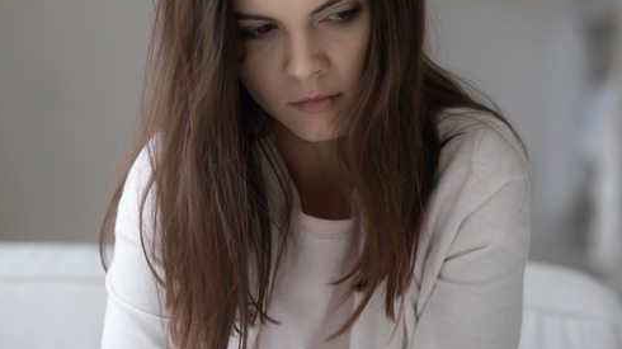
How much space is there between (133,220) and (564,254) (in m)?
3.00

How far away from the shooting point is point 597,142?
4.07m

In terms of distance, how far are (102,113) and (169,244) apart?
2.32 metres

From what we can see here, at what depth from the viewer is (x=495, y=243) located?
48.7 inches

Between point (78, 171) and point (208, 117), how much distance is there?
2400 mm

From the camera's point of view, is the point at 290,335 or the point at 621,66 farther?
the point at 621,66

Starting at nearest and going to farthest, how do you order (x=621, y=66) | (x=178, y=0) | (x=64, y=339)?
1. (x=178, y=0)
2. (x=64, y=339)
3. (x=621, y=66)

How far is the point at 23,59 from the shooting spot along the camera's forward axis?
139 inches

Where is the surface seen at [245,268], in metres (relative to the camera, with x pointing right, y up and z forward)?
(-0.07, -0.10, 1.26)

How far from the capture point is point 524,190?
49.9 inches

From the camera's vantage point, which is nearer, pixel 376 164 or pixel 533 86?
pixel 376 164

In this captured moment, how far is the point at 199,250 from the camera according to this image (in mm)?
1243

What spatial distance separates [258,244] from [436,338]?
21 centimetres

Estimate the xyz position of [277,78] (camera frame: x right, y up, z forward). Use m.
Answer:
(-0.03, 0.10, 1.20)

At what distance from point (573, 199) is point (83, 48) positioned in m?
1.74

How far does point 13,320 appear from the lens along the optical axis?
167 centimetres

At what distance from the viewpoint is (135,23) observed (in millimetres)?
3433

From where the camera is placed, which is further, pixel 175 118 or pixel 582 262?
pixel 582 262

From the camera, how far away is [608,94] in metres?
4.03

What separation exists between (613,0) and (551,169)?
0.60m

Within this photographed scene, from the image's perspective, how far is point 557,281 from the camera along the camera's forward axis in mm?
1674

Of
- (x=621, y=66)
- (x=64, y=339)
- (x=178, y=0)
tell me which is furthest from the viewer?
(x=621, y=66)

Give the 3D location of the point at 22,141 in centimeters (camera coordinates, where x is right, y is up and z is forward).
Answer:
(-86, 10, 354)
